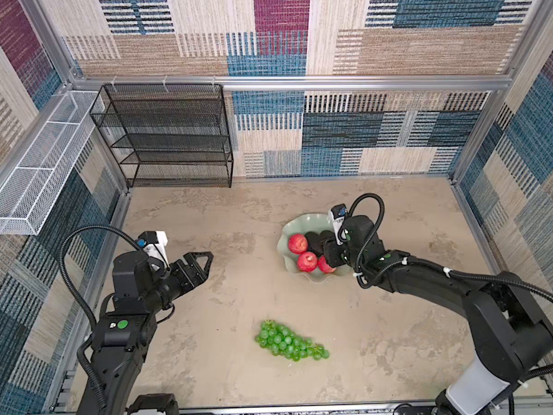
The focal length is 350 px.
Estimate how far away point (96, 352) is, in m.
0.513
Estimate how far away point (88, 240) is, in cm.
104.6
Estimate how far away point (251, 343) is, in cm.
87.9
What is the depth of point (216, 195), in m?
1.192
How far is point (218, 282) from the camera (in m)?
0.979
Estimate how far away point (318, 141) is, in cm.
116.3
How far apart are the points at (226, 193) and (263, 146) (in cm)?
20.5
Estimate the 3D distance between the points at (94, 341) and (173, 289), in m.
0.168
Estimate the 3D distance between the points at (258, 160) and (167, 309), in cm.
67.7
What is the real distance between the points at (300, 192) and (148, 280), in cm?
69.9
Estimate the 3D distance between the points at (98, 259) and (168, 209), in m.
0.262
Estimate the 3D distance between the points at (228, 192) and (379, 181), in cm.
53.7
